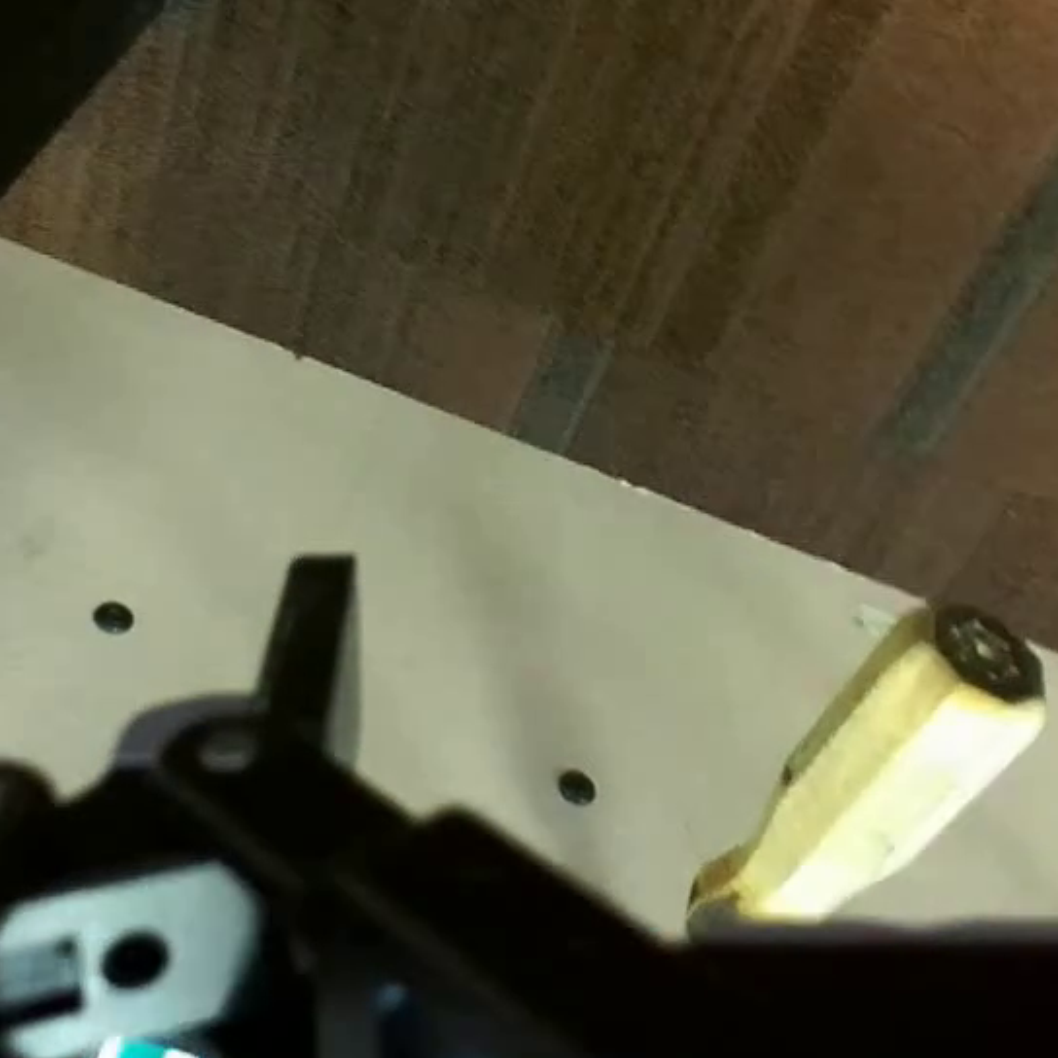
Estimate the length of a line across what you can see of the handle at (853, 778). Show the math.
Real span ≈ 3.7 cm
Edges: (803, 739), (931, 840)
Span in pixels = √((931 - 803)² + (840 - 739)²) = 163 px
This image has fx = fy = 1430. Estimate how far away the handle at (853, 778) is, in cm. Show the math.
Distance = focal length × real span / span in pixels = 1430 × 3.7 / 163 = 32.5 cm
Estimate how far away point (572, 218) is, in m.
1.238
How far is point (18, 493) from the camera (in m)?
0.502
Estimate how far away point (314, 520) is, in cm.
54.4
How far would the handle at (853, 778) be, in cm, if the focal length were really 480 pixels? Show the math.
Distance = focal length × real span / span in pixels = 480 × 3.7 / 163 = 10.9 cm
